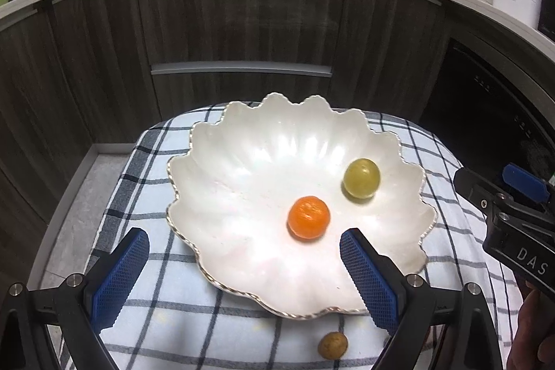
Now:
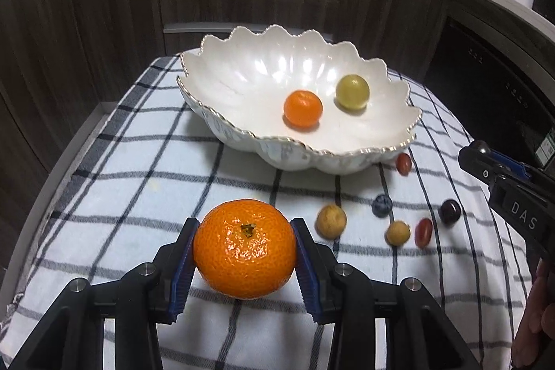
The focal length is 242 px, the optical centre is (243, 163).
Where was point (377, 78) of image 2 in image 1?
[388, 157]
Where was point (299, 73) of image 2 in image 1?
[302, 154]
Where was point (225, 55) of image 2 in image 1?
[219, 144]
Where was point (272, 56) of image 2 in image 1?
[272, 137]
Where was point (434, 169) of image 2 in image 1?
[441, 254]
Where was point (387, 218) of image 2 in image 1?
hidden
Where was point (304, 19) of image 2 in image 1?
[301, 52]
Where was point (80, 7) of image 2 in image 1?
[63, 47]
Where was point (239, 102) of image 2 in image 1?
[239, 205]
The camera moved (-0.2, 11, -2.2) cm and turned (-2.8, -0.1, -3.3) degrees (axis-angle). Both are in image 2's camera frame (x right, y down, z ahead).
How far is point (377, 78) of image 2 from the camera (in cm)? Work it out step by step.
Match in image 1: (388, 157)
Lens distortion: too large to triangulate
Estimated depth ~ 29.2 cm
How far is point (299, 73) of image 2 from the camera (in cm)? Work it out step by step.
Match in image 1: (302, 154)
Lens distortion: too large to triangulate
Estimated depth ~ 34.9 cm
